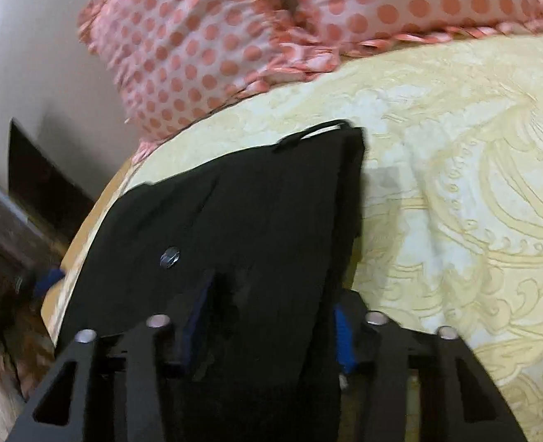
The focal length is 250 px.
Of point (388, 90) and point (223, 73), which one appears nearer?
point (388, 90)

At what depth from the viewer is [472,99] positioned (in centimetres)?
13.7

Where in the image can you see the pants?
(250, 219)

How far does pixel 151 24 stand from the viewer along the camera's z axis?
32.6 centimetres

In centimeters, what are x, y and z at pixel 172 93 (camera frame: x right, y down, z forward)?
(-18.7, -23.7, 41.2)

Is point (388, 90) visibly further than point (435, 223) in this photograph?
Yes

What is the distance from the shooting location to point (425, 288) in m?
0.100

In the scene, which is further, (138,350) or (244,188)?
(244,188)

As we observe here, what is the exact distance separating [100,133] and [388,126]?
94.2 cm

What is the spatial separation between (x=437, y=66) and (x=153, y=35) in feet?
1.503

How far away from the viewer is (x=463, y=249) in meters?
0.095

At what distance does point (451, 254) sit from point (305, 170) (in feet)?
0.311

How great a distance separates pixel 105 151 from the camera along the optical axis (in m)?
0.809

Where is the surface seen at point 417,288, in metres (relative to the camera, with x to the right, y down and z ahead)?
(0.068, 0.032, 0.103)

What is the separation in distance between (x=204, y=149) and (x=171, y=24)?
0.252 m

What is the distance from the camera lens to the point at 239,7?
11.52 inches

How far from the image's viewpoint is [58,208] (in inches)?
34.73

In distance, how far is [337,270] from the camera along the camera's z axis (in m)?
0.112
